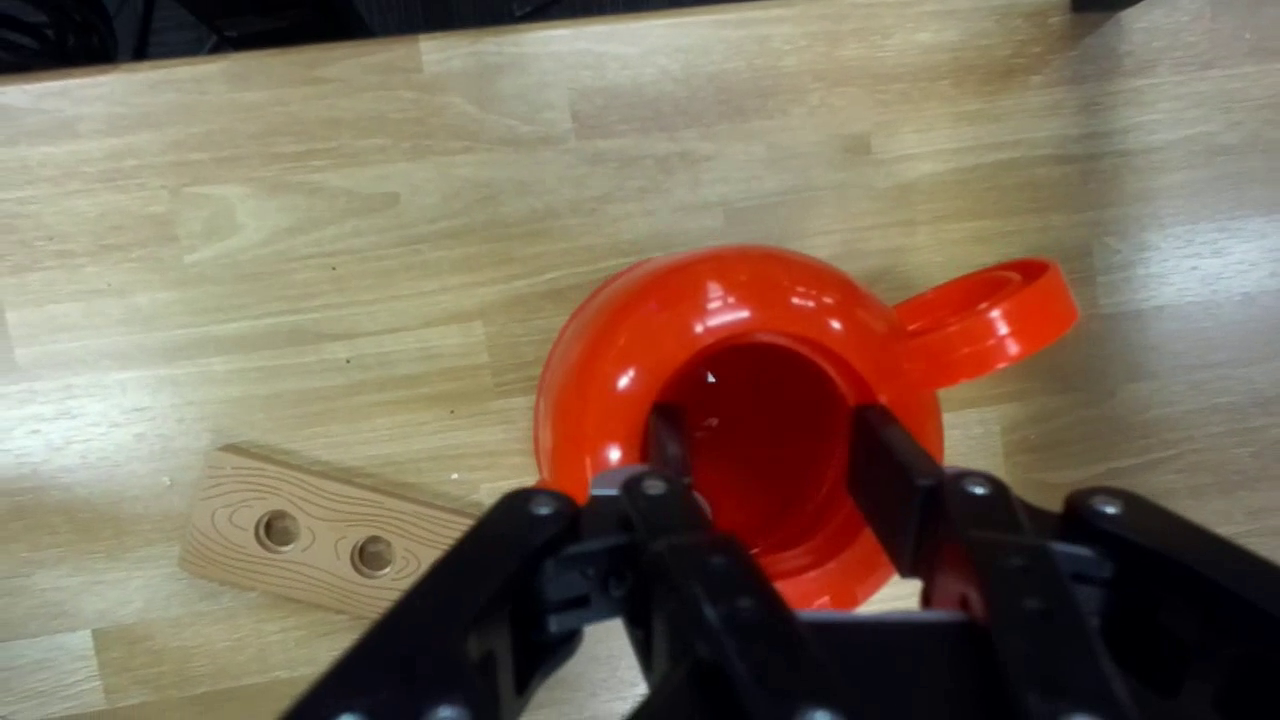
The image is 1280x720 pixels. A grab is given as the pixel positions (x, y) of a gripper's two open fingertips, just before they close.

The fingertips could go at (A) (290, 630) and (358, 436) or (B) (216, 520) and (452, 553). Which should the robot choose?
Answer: A

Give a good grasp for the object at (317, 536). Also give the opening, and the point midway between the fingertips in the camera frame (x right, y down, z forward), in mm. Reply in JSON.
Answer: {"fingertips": [[300, 625], [354, 443]], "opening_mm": 62, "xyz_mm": [-101, 55, 237]}

